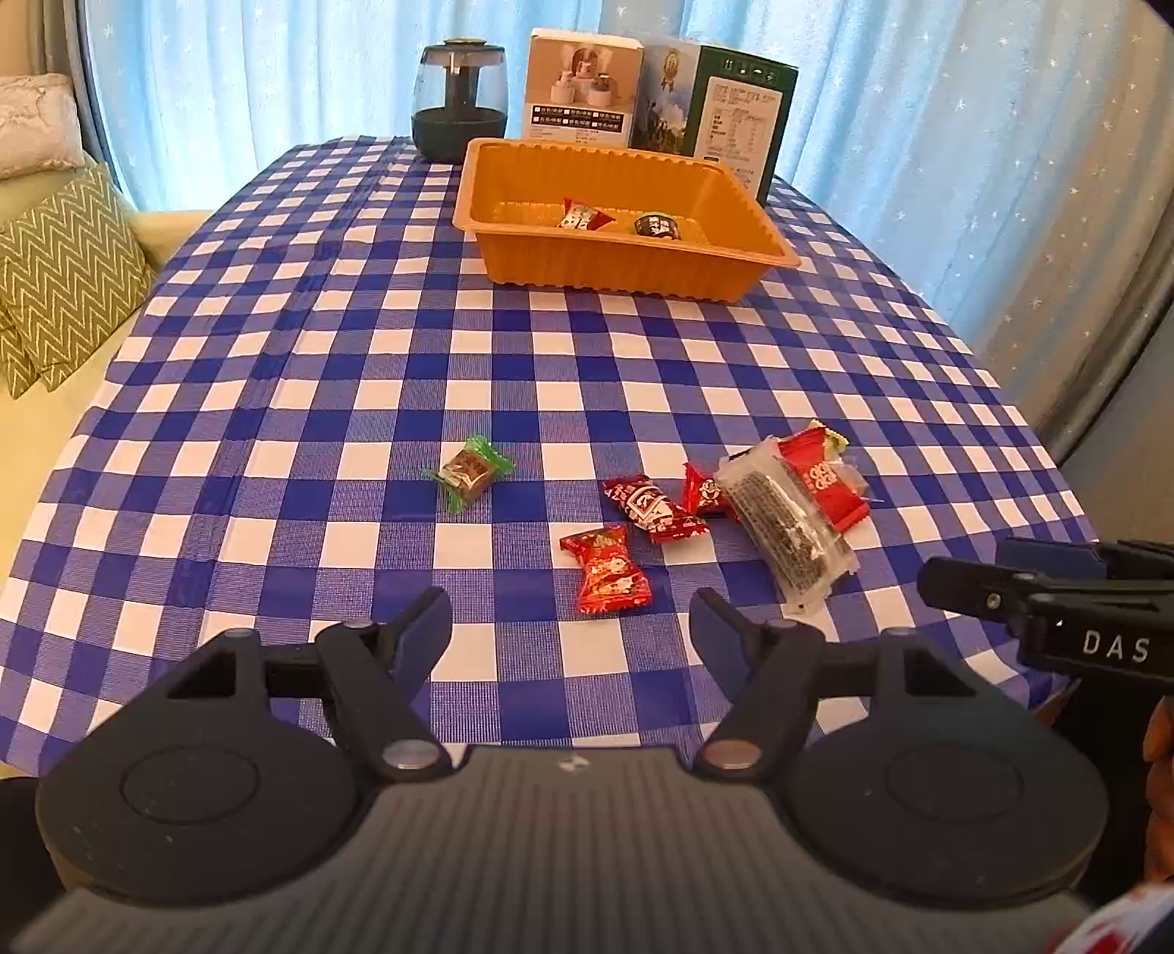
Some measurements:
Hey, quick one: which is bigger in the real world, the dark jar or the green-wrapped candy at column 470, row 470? the dark jar
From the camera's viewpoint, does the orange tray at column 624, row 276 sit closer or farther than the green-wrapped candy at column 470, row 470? farther
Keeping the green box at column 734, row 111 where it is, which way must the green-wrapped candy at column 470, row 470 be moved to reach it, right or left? right
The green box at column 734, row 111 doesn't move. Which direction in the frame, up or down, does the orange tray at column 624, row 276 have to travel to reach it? up
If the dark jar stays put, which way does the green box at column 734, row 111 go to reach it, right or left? left
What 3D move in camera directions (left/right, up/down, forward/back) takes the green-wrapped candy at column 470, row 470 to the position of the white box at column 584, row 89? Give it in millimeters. right 66 millimetres, then up 450 millimetres, then forward 265 millimetres
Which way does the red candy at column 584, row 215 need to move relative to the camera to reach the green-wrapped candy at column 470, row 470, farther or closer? closer
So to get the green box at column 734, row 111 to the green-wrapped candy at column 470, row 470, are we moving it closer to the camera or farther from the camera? closer
